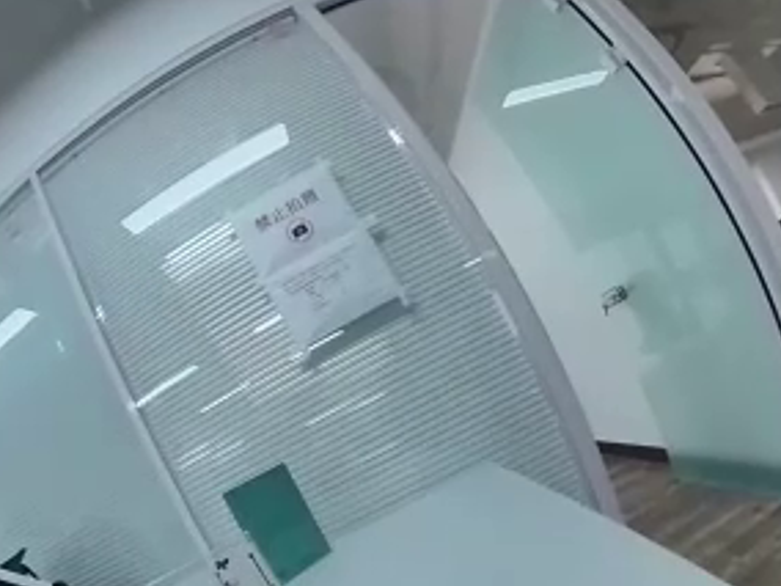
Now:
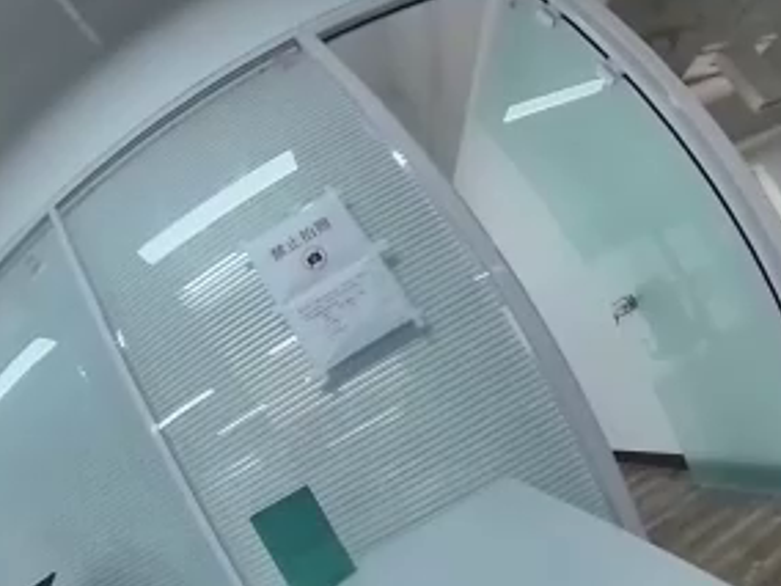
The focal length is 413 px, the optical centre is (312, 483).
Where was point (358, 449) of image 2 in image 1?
[339, 429]
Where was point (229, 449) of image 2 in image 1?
[207, 426]
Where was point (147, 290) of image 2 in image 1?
[130, 262]
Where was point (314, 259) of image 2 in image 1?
[300, 232]
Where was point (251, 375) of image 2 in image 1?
[234, 353]
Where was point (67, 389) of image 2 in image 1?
[43, 360]
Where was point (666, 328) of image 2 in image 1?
[655, 322]
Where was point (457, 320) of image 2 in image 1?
[444, 301]
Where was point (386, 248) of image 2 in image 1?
[374, 224]
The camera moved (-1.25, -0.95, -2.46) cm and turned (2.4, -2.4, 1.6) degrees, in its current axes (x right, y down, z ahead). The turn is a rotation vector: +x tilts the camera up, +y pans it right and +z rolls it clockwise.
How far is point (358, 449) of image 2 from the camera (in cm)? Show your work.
Match in image 1: (339, 429)
Lens distortion: small
Corrected for the turn = (339, 429) rotated by (-2.4, 2.4, -1.6) degrees = (355, 445)
Shift in y = 445 - 449 = -4 px, too small to triangulate
Estimated depth ≈ 116.5 cm
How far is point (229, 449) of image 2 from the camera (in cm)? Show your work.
Match in image 1: (207, 426)
Lens distortion: small
Corrected for the turn = (207, 426) rotated by (-2.4, 2.4, -1.6) degrees = (224, 447)
Shift in x = 224 - 229 = -5 px, too small to triangulate
Estimated depth ≈ 123.9 cm
